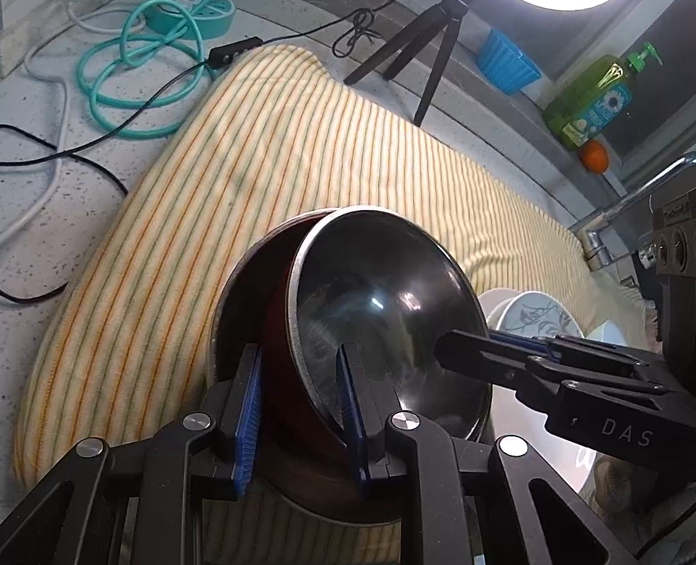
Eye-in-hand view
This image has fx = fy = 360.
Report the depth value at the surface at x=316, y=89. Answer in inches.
The camera is 13in from the surface at x=316, y=89.

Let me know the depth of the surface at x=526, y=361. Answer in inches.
About 5in from the camera.

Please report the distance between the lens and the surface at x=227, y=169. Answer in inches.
Depth: 9in.

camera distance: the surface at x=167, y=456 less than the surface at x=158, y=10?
yep

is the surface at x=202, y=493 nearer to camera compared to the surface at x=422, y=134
yep

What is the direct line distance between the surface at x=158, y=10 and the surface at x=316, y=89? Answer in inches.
They're about 8in apart.

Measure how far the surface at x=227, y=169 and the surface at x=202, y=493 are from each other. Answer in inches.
They're about 9in apart.

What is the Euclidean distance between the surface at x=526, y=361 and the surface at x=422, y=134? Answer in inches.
Roughly 13in.

